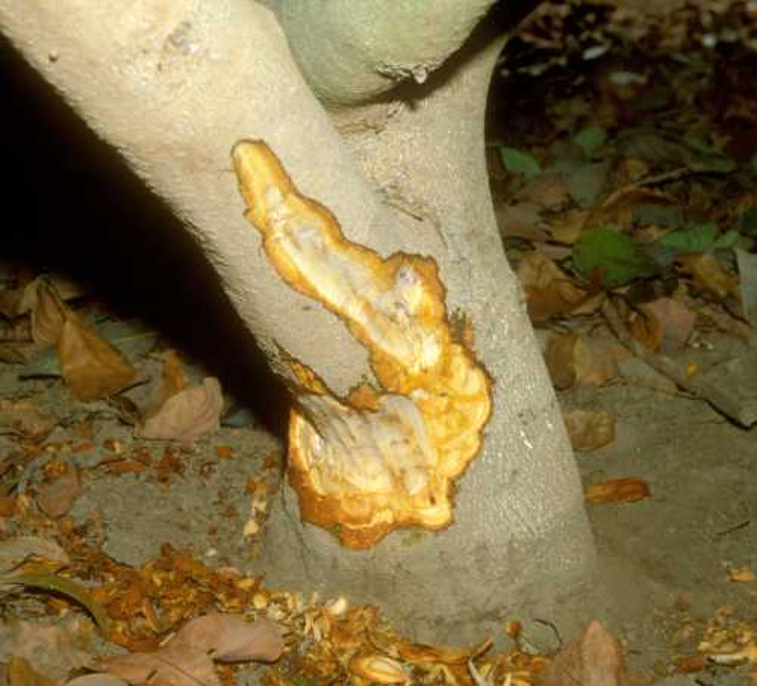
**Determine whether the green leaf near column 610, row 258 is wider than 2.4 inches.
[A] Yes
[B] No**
[B] No

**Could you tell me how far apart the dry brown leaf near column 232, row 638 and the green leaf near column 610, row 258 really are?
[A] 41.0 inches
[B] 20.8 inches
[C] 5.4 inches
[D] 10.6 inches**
[B] 20.8 inches

